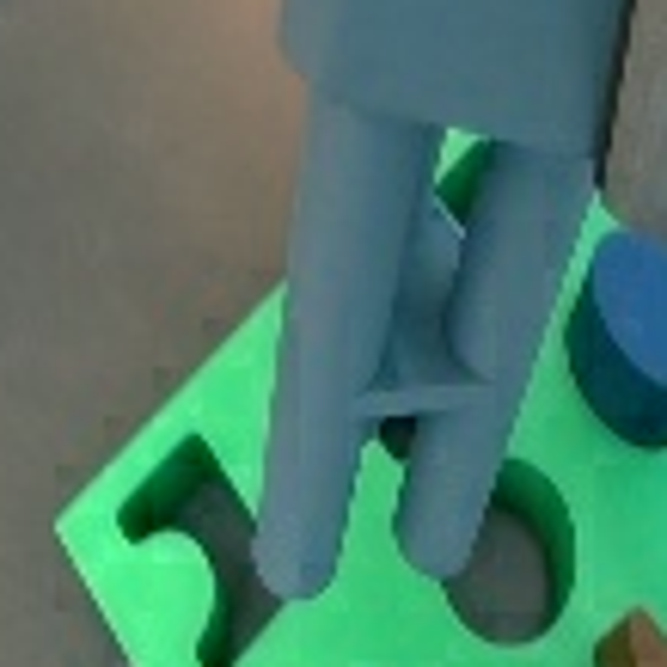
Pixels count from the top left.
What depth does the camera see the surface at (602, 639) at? 342 millimetres.
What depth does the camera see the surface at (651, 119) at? 120 millimetres.
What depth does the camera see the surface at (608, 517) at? 365 millimetres.
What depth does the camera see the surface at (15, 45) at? 492 millimetres.
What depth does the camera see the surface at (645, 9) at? 111 millimetres.
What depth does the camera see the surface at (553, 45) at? 128 millimetres.
